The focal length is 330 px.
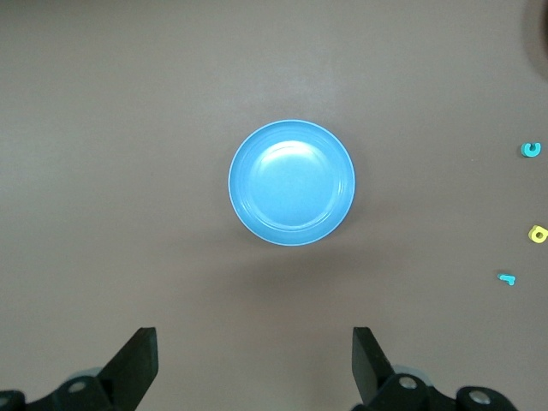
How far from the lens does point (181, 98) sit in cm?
52.5

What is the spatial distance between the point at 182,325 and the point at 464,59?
25.00 inches

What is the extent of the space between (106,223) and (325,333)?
425 mm

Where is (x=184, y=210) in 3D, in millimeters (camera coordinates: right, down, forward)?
(-154, 2, 556)

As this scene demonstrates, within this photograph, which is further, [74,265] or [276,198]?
[74,265]

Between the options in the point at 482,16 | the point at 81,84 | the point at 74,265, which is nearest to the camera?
the point at 482,16

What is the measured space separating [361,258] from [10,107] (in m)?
0.629

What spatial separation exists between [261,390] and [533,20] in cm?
74.4

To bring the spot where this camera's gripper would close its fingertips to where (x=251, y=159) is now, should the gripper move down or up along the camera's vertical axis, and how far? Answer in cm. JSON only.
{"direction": "up", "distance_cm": 14.1}

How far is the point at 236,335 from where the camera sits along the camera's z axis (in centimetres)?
59.0

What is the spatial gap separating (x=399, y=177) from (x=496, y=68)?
215 millimetres

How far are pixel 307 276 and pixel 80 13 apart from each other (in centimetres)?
55.2

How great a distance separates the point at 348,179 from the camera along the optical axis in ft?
1.694

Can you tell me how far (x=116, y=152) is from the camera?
54.4 cm

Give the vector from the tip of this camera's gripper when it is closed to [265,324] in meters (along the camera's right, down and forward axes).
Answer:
(-0.009, 0.140, 0.420)

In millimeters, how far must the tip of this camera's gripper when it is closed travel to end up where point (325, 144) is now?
399

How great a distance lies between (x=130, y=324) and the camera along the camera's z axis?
0.595 metres

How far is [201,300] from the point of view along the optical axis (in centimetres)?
58.1

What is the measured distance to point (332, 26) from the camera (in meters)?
0.498

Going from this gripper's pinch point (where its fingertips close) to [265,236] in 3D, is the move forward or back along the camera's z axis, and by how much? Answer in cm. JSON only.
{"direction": "forward", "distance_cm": 37.1}

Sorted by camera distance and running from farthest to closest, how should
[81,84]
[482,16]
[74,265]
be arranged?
[74,265] > [81,84] > [482,16]

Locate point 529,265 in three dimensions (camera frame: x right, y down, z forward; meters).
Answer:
(0.422, 0.093, 0.548)

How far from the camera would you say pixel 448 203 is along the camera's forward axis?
1.758 ft

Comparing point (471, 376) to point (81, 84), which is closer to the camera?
point (81, 84)

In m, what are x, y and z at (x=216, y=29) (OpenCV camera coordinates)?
(-0.093, -0.276, 0.506)

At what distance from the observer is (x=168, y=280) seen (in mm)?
578
